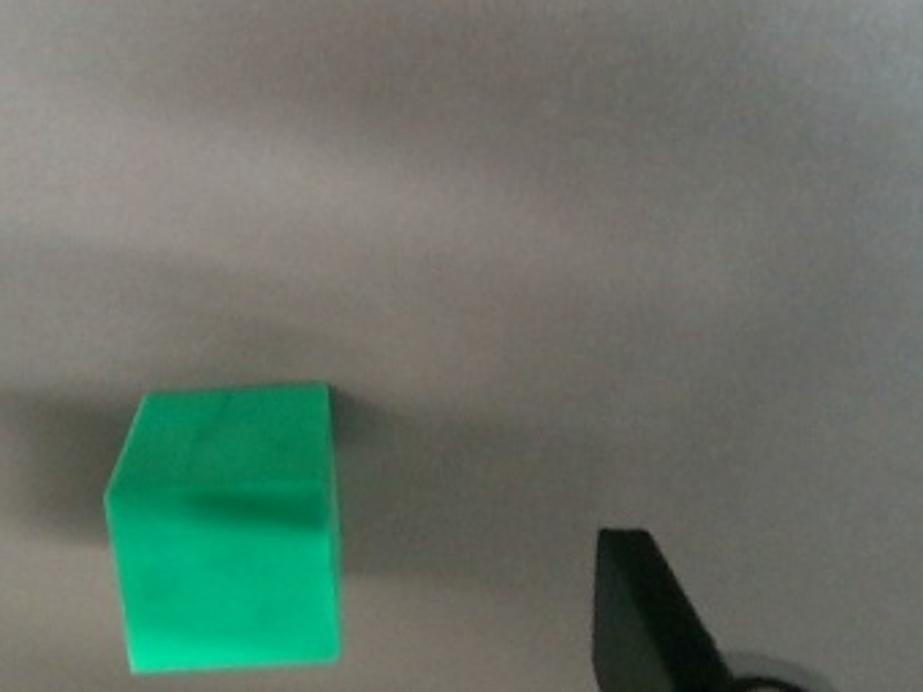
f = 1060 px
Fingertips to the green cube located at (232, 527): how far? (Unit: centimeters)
1.7 cm.
